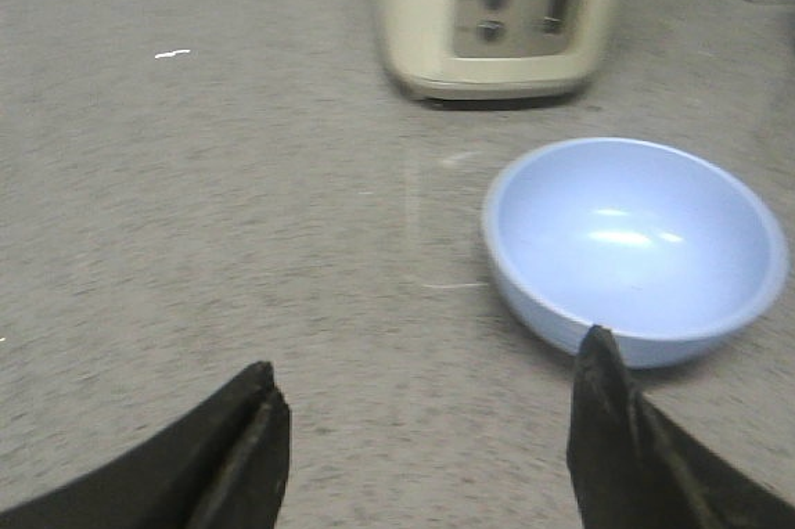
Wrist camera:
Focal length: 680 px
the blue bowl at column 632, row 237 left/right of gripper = Right.
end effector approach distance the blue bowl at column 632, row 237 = 250 mm.
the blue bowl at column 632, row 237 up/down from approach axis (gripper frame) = Down 43 mm.
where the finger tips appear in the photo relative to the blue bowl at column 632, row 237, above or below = Below.
